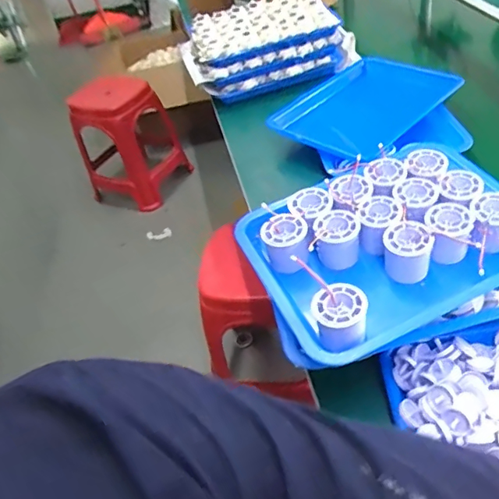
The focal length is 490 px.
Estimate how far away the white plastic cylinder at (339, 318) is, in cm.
51.8
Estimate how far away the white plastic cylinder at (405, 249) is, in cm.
58.0
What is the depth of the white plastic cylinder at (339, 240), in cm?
60.8
